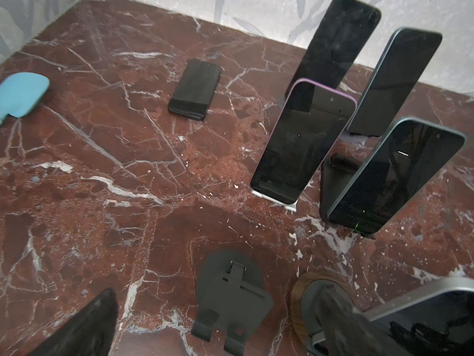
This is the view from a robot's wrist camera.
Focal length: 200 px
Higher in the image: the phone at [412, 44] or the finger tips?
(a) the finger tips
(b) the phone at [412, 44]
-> b
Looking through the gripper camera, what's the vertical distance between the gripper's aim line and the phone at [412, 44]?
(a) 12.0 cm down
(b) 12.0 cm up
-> b
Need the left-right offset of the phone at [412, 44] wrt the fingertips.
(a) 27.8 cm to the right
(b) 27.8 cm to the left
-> a
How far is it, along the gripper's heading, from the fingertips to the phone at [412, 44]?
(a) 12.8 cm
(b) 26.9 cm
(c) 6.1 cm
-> b
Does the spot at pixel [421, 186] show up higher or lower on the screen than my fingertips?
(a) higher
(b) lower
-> a
